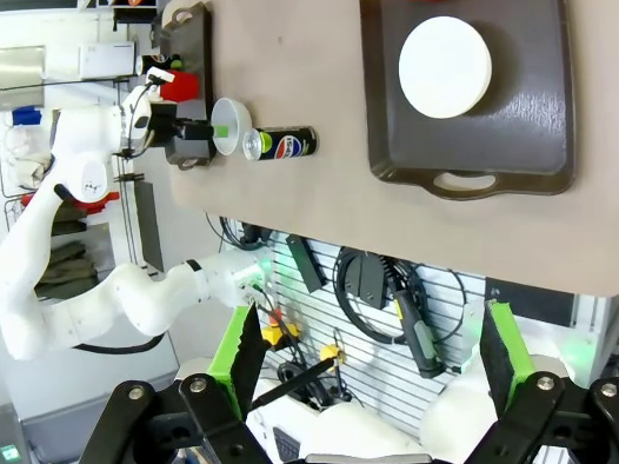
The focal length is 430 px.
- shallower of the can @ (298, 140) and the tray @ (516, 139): The tray.
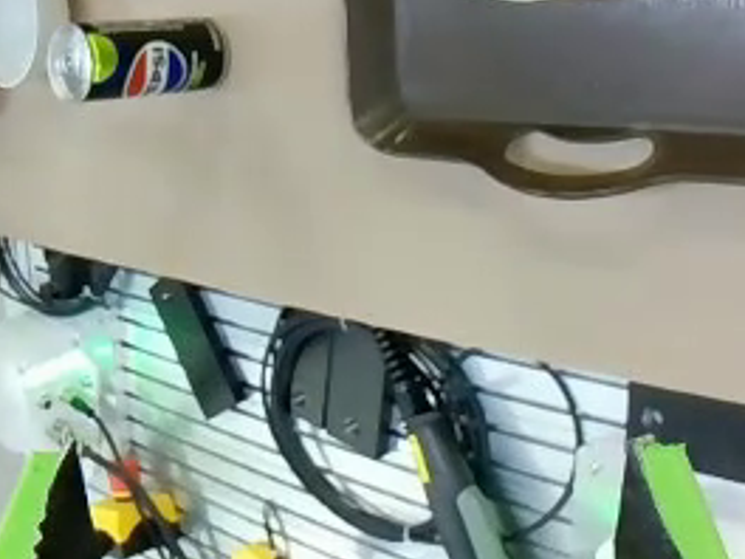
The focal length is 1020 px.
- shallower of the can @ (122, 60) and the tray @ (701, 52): The tray.
